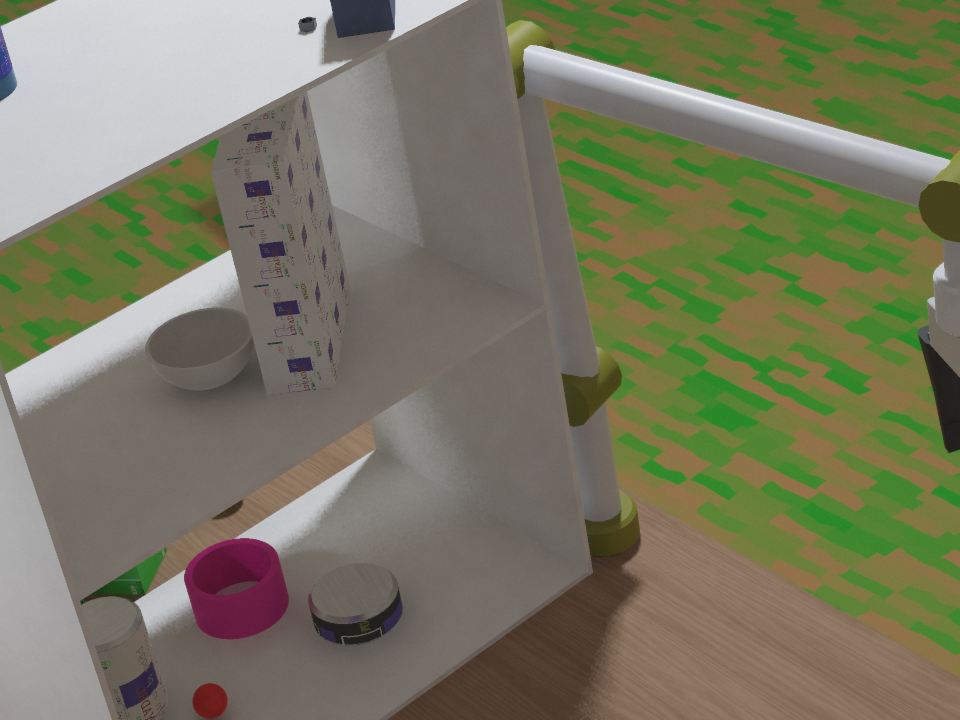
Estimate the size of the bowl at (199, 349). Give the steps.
Physical size ≈ 9.4 cm
Edge pixels: (150, 362), (252, 337)
Apparent size = √((252 - 150)² + (362 - 337)²) = 105 px
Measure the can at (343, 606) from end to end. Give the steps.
Physical size ≈ 8.4 cm
Edge pixels: (311, 615), (399, 593)
Apparent size = √((399 - 311)² + (615 - 593)²) = 91 px
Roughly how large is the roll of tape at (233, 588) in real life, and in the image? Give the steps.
Physical size ≈ 8.9 cm
Edge pixels: (190, 600), (283, 576)
Apparent size = √((283 - 190)² + (600 - 576)²) = 96 px
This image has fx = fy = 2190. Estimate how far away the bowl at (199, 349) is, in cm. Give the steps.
Distance = focal length × physical size / apparent size = 2190 × 9.4 / 105 = 196.1 cm
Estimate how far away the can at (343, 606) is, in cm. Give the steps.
Distance = focal length × physical size / apparent size = 2190 × 8.4 / 91 = 202.2 cm
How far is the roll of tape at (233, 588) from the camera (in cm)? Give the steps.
Distance = focal length × physical size / apparent size = 2190 × 8.9 / 96 = 203.0 cm
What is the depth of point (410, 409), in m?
2.183
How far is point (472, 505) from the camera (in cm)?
217.8
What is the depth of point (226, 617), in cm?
204.8
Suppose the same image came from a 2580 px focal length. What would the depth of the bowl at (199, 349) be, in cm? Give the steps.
Distance = focal length × physical size / apparent size = 2580 × 9.4 / 105 = 231.0 cm
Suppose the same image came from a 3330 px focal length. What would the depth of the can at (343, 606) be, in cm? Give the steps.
Distance = focal length × physical size / apparent size = 3330 × 8.4 / 91 = 307.4 cm
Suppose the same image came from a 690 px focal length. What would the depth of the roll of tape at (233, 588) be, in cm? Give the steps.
Distance = focal length × physical size / apparent size = 690 × 8.9 / 96 = 64.0 cm
